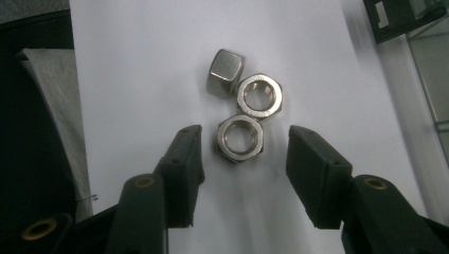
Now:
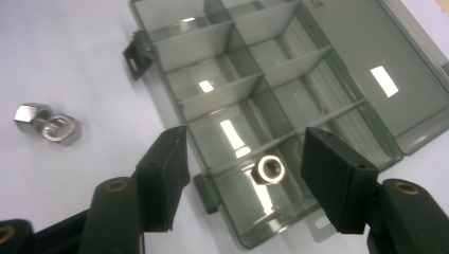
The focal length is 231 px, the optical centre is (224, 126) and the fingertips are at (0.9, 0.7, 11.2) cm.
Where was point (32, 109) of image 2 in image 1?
[237, 61]
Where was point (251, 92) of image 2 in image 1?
out of view
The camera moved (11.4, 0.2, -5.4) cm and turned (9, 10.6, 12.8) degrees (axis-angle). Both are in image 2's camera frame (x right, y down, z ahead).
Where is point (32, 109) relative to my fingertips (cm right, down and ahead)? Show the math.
In image 1: (237, 61)
Lens distortion: small
With the camera's turn undone = (237, 61) rotated by (-9, -10.6, -12.8) degrees = (184, 102)
Parallax in x = 184 - 32 = 152 px
Pixels from centre = 184 - 224 = -40 px
Depth = (focal length * move right - pixels from centre * move ahead) / parallax = (231 * 11.4 - (-40) * (-5.4)) / 152 = (2633.4 - 216) / 152 = 2417.4 / 152 = 15.9 cm
Right of the camera ≈ -13.4 cm
Down from the camera ≈ -1.2 cm
From the fingertips = (right, down, depth) - fingertips = (-13.4, -1.2, 15.9) - (0.9, 0.7, 11.2) = (-14.3, -1.9, 4.7) cm
Between the fingers? no
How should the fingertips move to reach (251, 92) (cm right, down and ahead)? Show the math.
In image 1: out of view, so can't triangulate
Depth by eye ≈ 19.1 cm
Right of the camera = (x - centre x) * depth / focal length = (251 - 224) * 19.1 / 231 = 2.2 cm
Down from the camera = (y - centre y) * depth / focal length = (92 - 126) * 19.1 / 231 = -2.8 cm
From the fingertips = (right, down, depth) - fingertips = (2.2, -2.8, 19.1) - (0.9, 0.7, 11.2) = (1.3, -3.5, 7.9) cm
Between the fingers? no
